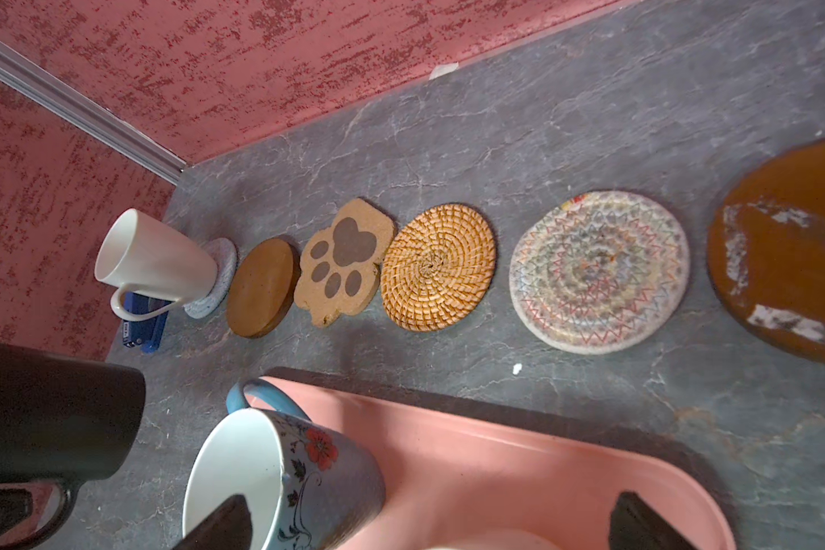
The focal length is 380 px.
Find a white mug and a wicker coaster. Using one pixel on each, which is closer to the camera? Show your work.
White mug: pixel (154, 258), depth ≈ 41.6 cm
Wicker coaster: pixel (437, 267), depth ≈ 31.2 cm
Depths: 31.2 < 41.6
Closer to the camera: wicker coaster
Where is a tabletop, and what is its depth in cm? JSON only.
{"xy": [594, 118], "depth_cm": 28.7}
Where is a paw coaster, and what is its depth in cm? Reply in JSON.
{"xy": [344, 263], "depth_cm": 37.2}
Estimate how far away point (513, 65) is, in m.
0.349
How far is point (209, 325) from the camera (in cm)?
47.3
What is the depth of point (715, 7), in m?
0.266
